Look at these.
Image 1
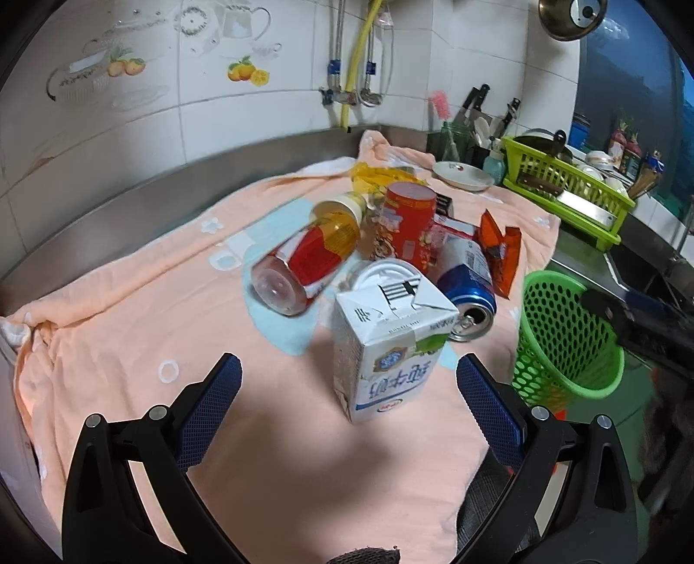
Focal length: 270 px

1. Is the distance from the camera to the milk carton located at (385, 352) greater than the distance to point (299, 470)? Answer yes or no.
No
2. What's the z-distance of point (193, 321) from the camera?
Estimated at 26.2 cm.
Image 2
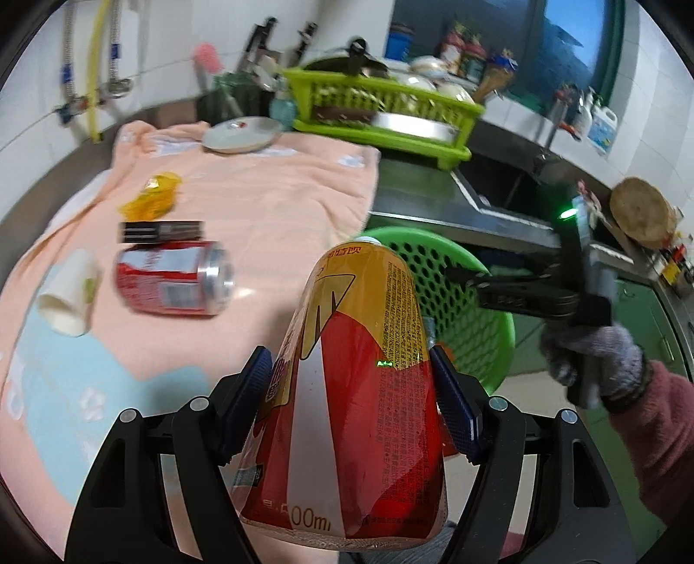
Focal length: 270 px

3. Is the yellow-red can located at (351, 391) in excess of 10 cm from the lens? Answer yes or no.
No
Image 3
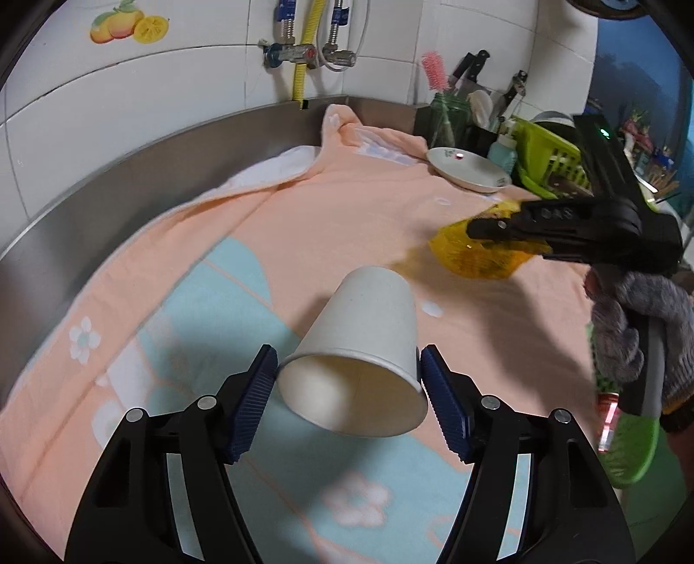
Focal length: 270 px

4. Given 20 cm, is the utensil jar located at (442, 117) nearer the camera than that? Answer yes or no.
No
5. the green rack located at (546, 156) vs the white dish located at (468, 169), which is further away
That would be the white dish.
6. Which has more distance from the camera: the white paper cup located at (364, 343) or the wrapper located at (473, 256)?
The farther one is the wrapper.
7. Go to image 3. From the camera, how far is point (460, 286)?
Around 25.6 cm.
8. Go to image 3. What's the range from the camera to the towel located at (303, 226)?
Approximately 30.1 cm.
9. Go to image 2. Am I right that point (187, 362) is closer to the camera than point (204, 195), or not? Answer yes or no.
Yes
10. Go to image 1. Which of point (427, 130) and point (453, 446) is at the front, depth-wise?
That would be point (453, 446).
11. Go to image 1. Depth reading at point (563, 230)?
54.3 cm from the camera.
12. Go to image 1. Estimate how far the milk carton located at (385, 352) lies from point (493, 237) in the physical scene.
They're about 23.0 cm apart.
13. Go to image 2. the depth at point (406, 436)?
I'd say 7.1 cm.
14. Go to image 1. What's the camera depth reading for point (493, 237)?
The depth is 28.4 cm.
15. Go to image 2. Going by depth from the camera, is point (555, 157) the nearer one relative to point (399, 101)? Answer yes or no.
No
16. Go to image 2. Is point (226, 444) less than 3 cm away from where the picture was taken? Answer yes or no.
No
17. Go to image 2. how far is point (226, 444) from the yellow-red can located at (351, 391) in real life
4.4 cm or so.
